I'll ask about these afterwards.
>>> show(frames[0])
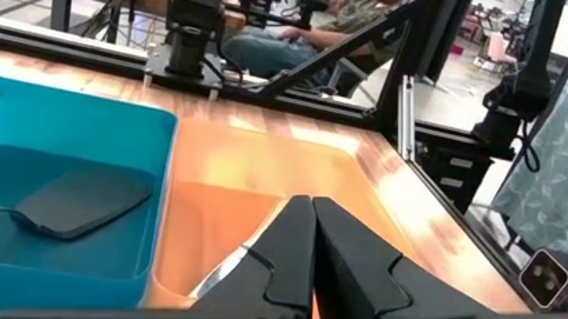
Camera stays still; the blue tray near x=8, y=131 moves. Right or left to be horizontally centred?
right
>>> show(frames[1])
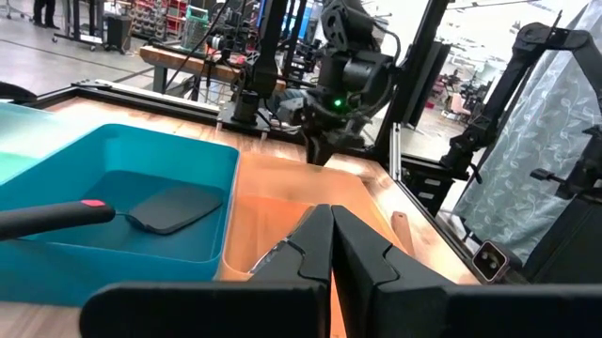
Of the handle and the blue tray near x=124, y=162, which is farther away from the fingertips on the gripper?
blue tray
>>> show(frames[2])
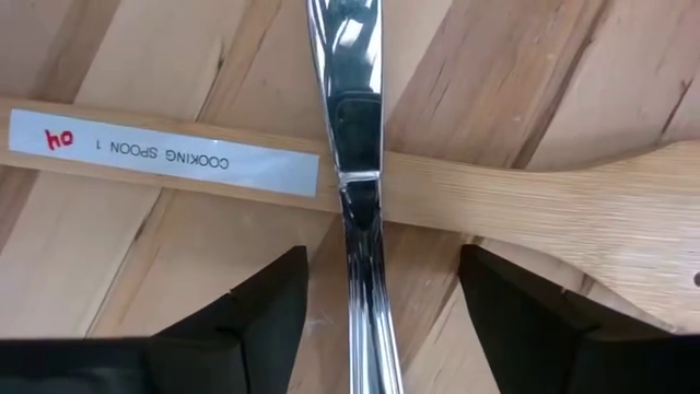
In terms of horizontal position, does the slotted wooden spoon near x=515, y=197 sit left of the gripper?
No
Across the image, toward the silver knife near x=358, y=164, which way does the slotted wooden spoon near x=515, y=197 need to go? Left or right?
left
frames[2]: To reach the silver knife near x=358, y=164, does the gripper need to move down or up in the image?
up
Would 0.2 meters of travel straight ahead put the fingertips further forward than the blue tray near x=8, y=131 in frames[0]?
No
